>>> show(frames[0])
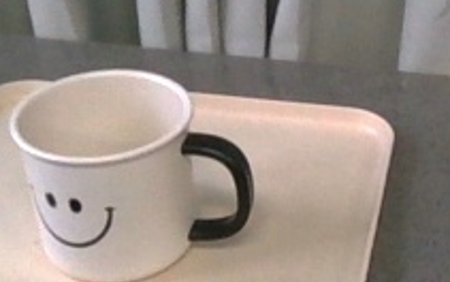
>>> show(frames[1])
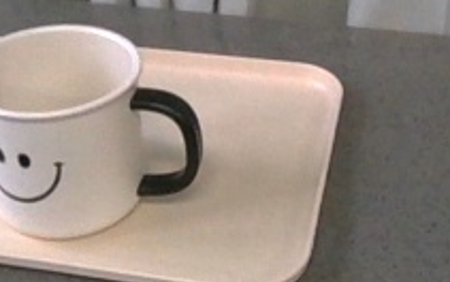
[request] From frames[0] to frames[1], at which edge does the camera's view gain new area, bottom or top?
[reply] bottom
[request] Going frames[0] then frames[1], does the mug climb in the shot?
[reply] yes
